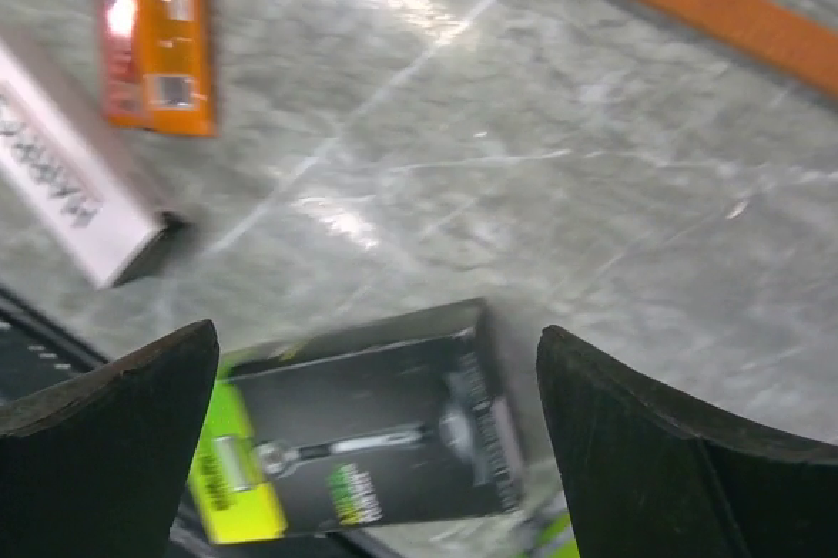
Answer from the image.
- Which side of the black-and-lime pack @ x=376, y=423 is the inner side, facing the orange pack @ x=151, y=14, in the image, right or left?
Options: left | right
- left
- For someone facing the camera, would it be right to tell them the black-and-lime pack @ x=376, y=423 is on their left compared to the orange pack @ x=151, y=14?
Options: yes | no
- yes
